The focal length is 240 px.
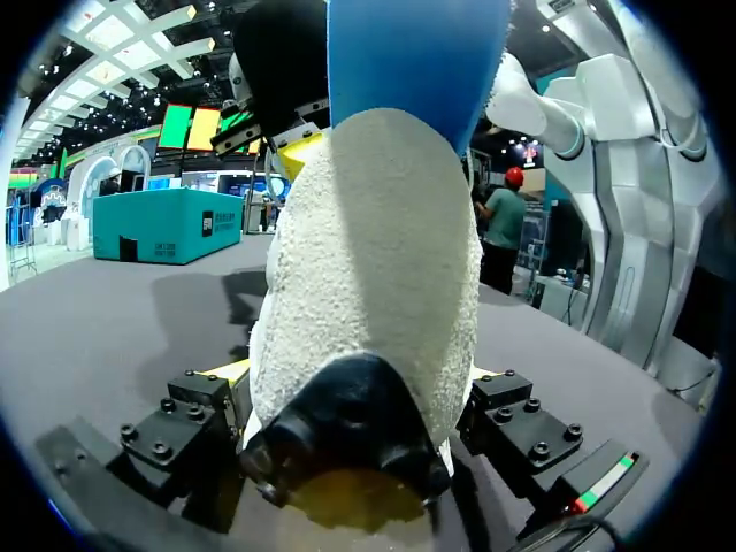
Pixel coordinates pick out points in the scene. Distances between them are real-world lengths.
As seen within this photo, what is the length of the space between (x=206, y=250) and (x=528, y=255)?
2.564 metres

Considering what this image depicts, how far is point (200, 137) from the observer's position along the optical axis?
3.920 m

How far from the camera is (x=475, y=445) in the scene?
6.2cm

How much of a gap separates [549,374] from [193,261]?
0.553 metres

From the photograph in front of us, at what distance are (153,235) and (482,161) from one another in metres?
3.075

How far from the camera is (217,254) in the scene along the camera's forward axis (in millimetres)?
478

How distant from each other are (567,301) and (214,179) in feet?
19.147

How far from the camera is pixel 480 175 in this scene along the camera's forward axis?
247.1 centimetres

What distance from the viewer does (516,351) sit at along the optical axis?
0.195 metres

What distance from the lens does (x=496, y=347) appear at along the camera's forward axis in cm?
20.4

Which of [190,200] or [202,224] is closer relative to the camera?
[190,200]

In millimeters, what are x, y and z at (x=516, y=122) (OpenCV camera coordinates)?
(335, -326, 362)

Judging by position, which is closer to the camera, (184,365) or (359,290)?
(359,290)

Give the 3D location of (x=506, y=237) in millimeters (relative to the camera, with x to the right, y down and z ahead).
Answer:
(1477, -380, 2117)

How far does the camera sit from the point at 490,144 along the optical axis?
12.887ft

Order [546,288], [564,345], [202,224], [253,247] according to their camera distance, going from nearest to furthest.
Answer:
[564,345] < [202,224] < [253,247] < [546,288]

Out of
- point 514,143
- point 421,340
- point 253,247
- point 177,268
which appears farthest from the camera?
point 514,143

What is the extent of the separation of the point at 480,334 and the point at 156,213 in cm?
53.5

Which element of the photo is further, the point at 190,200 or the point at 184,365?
the point at 190,200

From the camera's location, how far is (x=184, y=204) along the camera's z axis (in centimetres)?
33.3

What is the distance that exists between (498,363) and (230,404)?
197 millimetres

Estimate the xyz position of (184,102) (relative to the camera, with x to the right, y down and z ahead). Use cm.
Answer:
(-392.9, -386.4, 331.3)

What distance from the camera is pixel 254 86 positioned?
0.110 meters
